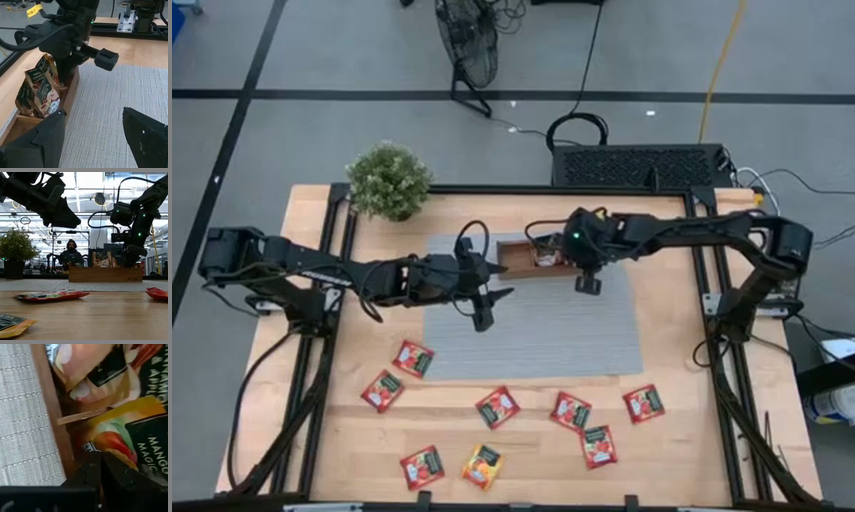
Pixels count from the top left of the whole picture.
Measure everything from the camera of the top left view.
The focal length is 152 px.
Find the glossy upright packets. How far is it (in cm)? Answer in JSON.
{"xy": [40, 91], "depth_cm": 24.0}
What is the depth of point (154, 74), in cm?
36.9
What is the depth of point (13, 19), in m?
3.038
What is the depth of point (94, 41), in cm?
50.5
